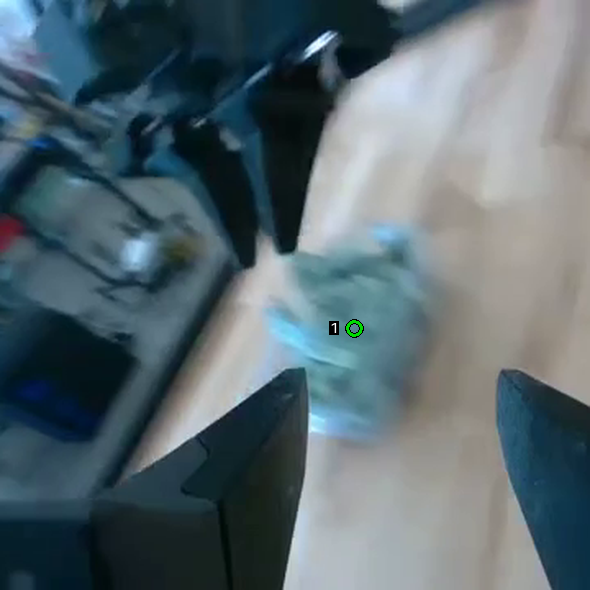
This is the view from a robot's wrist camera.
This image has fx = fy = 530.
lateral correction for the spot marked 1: left
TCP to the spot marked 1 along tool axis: 19 centimeters
